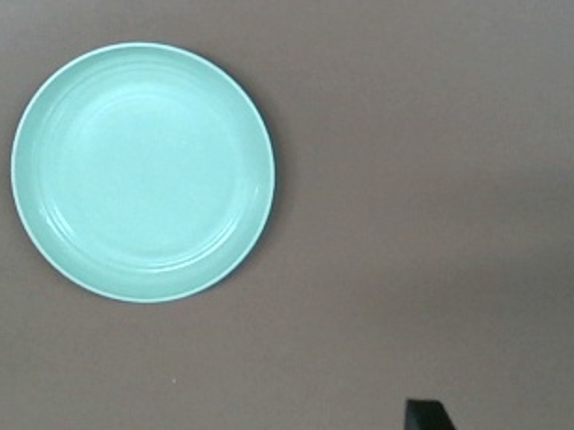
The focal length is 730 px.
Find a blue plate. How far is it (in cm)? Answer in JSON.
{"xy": [143, 159], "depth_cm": 56.3}
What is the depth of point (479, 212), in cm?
56.7
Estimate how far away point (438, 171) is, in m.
0.563
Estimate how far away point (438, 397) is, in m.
0.590
